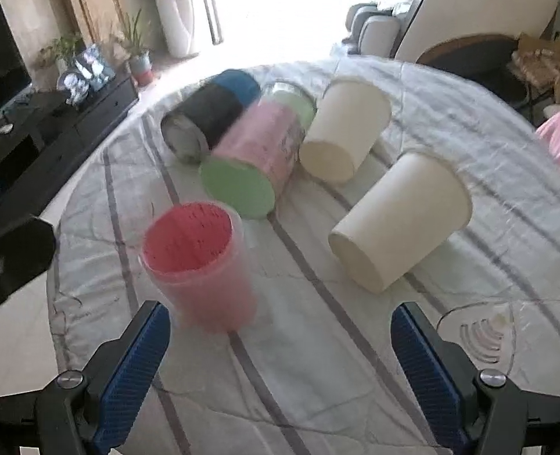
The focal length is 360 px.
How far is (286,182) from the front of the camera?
0.959ft

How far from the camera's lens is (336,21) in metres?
2.57

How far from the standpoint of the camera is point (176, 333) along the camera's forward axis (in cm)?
22.9

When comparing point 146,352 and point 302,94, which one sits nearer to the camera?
point 146,352

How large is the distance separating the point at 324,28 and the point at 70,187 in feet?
7.31

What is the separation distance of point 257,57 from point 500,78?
1563 mm

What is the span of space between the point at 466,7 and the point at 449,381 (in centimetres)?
176.3

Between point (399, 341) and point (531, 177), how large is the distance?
0.975 feet

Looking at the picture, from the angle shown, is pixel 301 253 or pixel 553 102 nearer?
pixel 301 253

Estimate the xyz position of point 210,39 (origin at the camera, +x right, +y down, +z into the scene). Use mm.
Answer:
(-550, -1468, 2505)

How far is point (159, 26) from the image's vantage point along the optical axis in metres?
2.40

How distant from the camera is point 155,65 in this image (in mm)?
2414

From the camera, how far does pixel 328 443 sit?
0.569 feet

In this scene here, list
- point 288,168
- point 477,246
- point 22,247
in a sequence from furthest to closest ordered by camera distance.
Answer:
point 288,168 → point 477,246 → point 22,247

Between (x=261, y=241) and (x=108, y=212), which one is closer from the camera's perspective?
(x=261, y=241)

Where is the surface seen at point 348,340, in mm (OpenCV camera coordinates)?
(43, 72, 216)

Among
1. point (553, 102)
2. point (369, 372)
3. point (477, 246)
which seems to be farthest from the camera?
point (553, 102)

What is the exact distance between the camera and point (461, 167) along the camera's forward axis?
0.31 meters

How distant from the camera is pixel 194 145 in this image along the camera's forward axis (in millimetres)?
337

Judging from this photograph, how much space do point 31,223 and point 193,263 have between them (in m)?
0.17

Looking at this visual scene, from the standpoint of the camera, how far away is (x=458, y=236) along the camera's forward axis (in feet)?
0.85

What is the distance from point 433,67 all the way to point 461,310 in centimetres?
167.1

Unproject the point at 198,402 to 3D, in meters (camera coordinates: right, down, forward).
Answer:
(-0.049, 0.106, 0.195)
